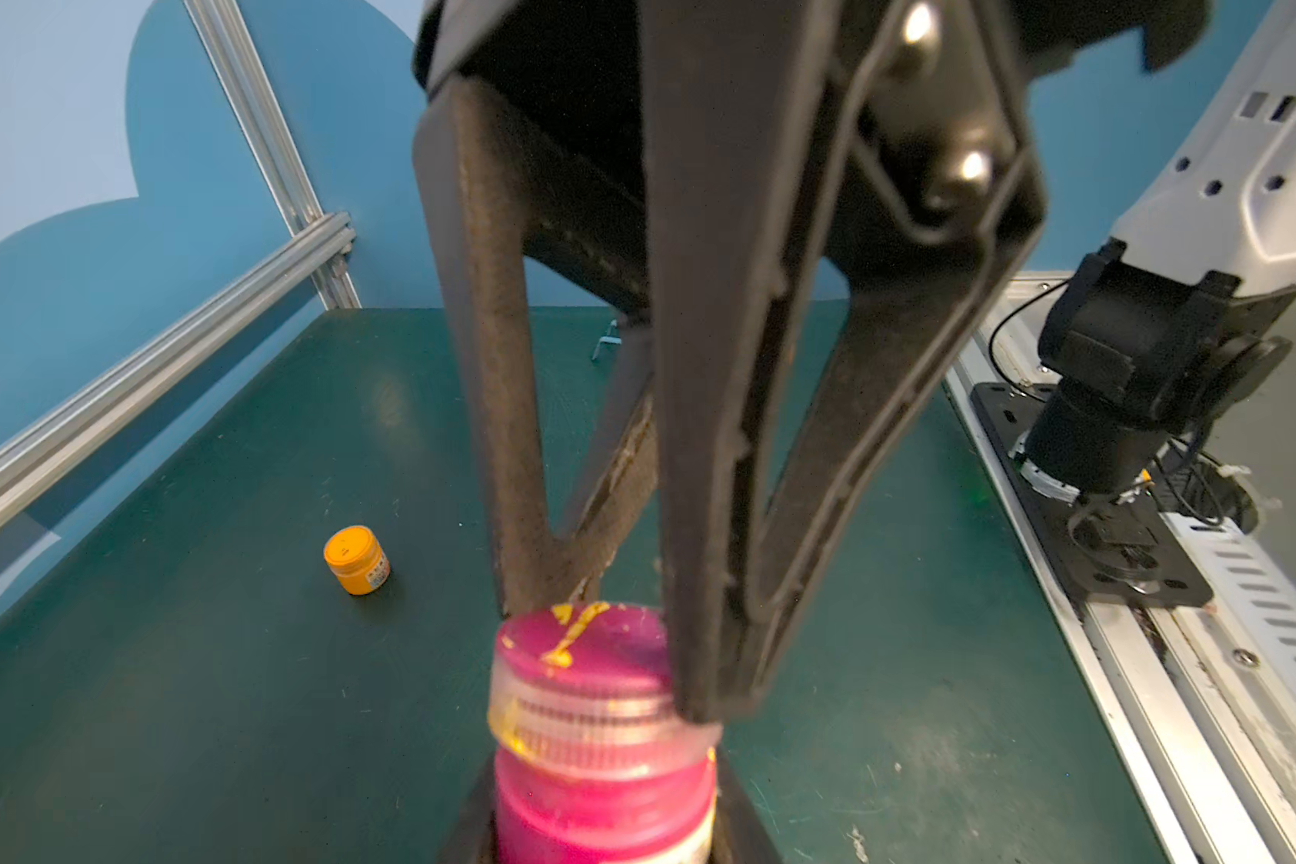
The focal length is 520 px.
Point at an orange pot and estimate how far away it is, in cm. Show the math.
Location: (357, 558)
Opposite edges: (340, 531), (376, 591)
Apparent size = sqrt((376 - 340)^2 + (591 - 531)^2) = 70 px
Actual size ≈ 4.5 cm
Depth = focal length * actual size / apparent size = 520 * 4.5 / 70 = 33.4 cm
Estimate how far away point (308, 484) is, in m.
0.435
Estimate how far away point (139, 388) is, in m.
0.443
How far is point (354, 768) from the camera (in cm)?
27.7
